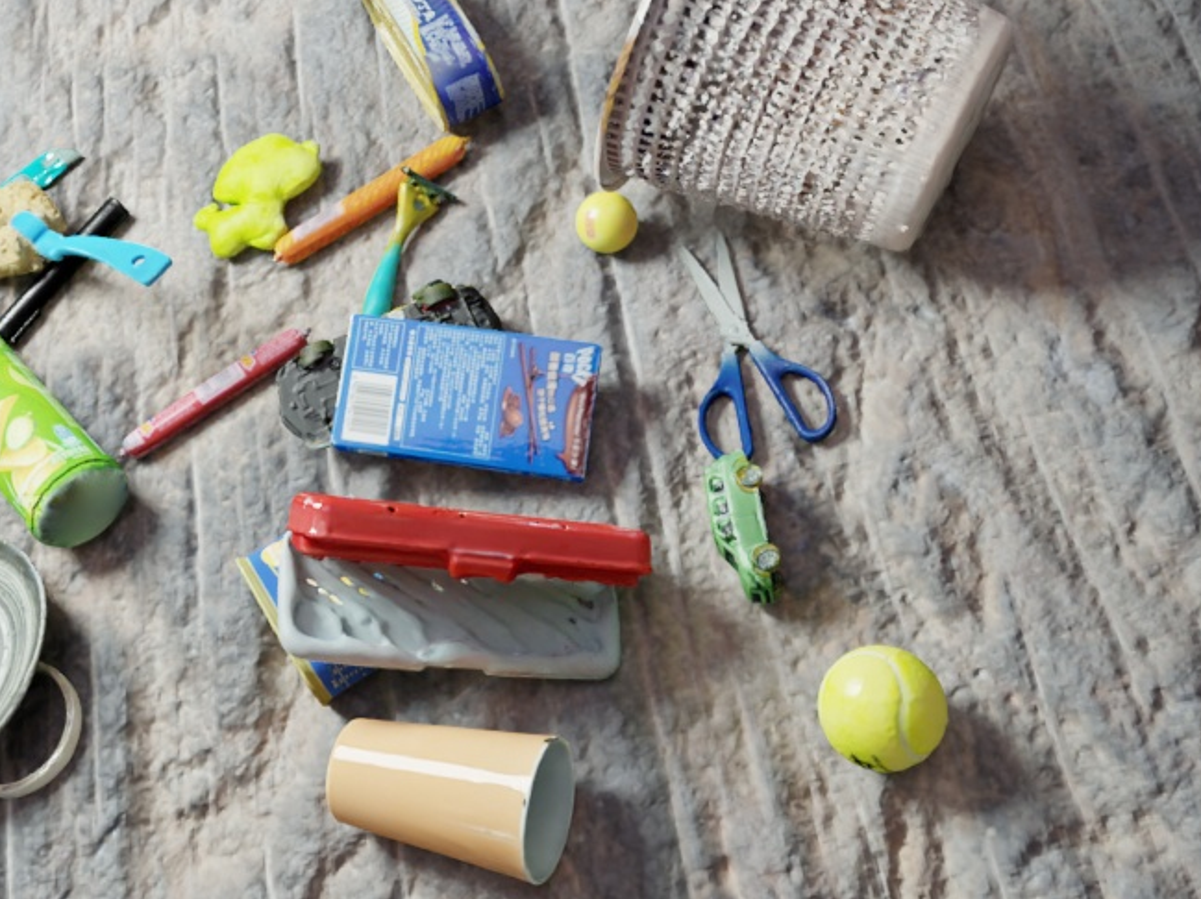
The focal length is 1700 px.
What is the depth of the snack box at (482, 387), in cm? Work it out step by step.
Opposite edges: (341, 375), (594, 410)
Real size ≈ 15.7 cm
Size in pixels = √((594 - 341)² + (410 - 375)²) = 255 px
Distance from the camera = focal length · real size / size in pixels = 1700 · 15.7 / 255 = 104.7 cm
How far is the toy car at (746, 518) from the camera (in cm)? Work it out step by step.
Opposite edges: (725, 453), (759, 603)
Real size ≈ 8.9 cm
Size in pixels = √((759 - 725)² + (603 - 453)²) = 154 px
Distance from the camera = focal length · real size / size in pixels = 1700 · 8.9 / 154 = 98.2 cm
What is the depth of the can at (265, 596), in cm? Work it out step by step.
Opposite edges: (255, 550), (348, 690)
Real size ≈ 10.1 cm
Size in pixels = √((348 - 255)² + (690 - 550)²) = 168 px
Distance from the camera = focal length · real size / size in pixels = 1700 · 10.1 / 168 = 102.2 cm
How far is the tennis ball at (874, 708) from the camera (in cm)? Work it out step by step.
Opposite edges: (817, 708), (948, 708)
Real size ≈ 6.9 cm
Size in pixels = 948 - 817 = 131 px
Distance from the camera = focal length · real size / size in pixels = 1700 · 6.9 / 131 = 89.5 cm
